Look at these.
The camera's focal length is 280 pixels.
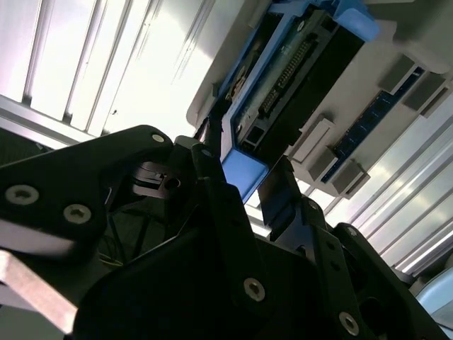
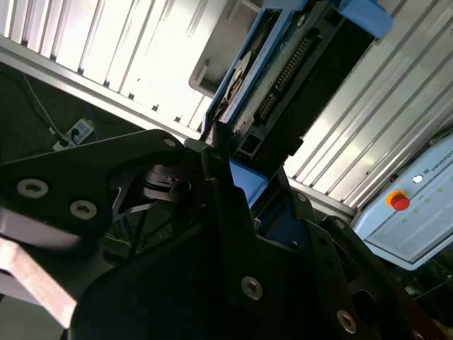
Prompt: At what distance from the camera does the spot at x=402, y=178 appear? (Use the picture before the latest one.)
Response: 33.7 cm

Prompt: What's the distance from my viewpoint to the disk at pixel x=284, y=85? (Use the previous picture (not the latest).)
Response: 12.5 cm

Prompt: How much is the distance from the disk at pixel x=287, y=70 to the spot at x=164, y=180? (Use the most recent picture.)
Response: 6.6 cm

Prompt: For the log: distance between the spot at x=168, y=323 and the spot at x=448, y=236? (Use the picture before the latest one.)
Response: 46.8 cm

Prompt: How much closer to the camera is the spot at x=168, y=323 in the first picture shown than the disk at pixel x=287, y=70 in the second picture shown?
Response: 5.7 cm

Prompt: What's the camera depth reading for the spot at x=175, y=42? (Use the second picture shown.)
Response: 40.4 cm

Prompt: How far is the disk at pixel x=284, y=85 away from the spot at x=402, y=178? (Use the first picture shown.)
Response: 28.8 cm

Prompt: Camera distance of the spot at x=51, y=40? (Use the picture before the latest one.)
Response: 25.3 cm

